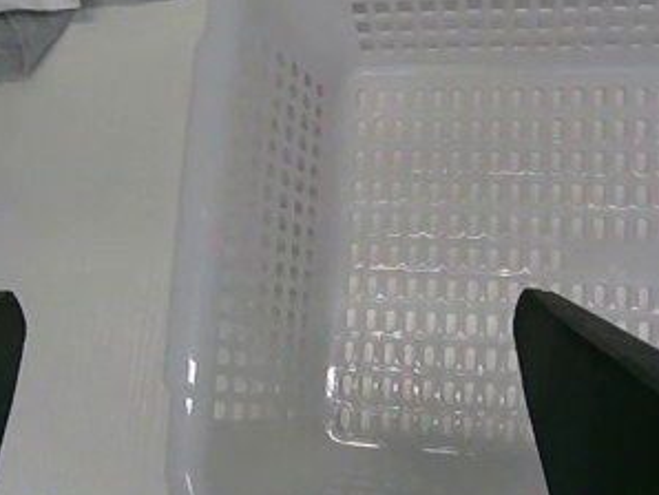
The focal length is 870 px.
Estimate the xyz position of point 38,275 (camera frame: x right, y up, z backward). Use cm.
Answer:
(-15.6, -1.5, -45.3)

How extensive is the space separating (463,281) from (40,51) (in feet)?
0.87

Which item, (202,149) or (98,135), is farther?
(98,135)

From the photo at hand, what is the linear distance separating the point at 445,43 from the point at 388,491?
207 mm

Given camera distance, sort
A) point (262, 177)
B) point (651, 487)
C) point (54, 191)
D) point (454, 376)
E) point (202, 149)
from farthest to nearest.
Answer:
1. point (54, 191)
2. point (454, 376)
3. point (262, 177)
4. point (202, 149)
5. point (651, 487)

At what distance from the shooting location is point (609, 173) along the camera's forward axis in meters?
0.41

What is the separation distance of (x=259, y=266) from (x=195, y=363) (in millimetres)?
58

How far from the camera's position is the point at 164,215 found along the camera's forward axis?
17.55 inches

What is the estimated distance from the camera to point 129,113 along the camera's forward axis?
1.511 feet

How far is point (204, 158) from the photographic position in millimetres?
334

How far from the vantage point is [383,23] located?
40.5 centimetres

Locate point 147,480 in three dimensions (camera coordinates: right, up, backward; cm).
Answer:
(-9.0, -11.4, -42.2)

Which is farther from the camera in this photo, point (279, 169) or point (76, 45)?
point (76, 45)

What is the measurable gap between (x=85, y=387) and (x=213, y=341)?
14.2 centimetres

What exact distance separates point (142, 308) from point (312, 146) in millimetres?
121

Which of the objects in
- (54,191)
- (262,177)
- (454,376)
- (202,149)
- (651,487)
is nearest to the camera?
(651,487)

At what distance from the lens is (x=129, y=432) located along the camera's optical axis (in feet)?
1.40

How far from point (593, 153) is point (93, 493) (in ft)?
0.96

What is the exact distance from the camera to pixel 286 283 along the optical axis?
383 millimetres

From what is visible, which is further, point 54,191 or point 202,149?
point 54,191

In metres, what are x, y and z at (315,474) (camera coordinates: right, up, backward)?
(-0.007, -0.097, -0.374)

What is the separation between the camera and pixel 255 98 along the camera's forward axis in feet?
1.17

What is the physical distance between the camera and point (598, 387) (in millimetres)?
118
